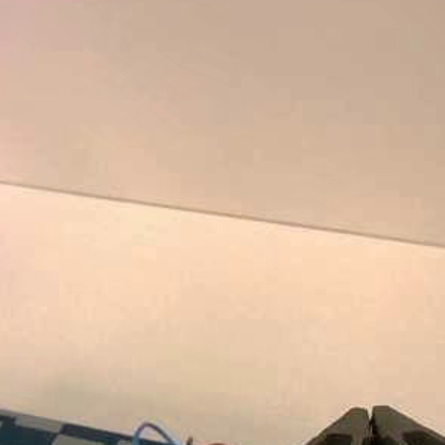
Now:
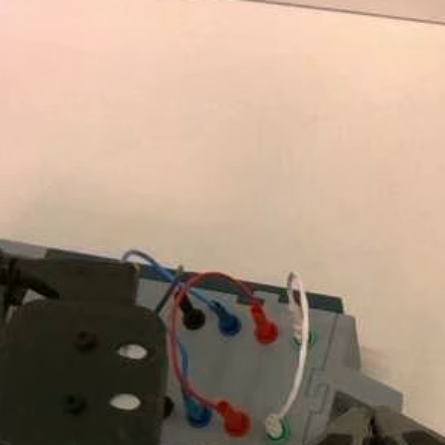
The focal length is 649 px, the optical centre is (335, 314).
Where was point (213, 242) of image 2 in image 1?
[215, 425]
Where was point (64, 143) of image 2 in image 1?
[86, 332]
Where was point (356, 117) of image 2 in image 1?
[351, 319]
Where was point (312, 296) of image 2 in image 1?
out of view
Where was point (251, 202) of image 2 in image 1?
[253, 390]
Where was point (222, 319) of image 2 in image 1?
out of view
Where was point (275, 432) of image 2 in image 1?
out of view
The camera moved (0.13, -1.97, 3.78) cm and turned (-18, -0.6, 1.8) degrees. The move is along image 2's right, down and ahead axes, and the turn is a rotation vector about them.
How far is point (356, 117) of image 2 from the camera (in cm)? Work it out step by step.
Same point in image 1: (351, 319)
Lens distortion: small
Corrected for the turn = (351, 319) rotated by (18, 0.6, -1.8) degrees = (356, 108)
Parallax in y = 108 - 117 = -9 px, too small to triangulate
Depth by eye ≈ 56.5 cm
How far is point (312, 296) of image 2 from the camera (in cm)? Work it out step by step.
Same point in image 1: out of view, so can't triangulate
Depth by eye ≈ 38.2 cm
